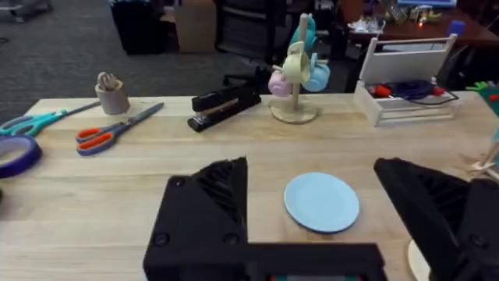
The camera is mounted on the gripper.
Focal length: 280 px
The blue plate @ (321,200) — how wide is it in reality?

11.3 cm

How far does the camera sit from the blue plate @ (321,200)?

44.6 cm

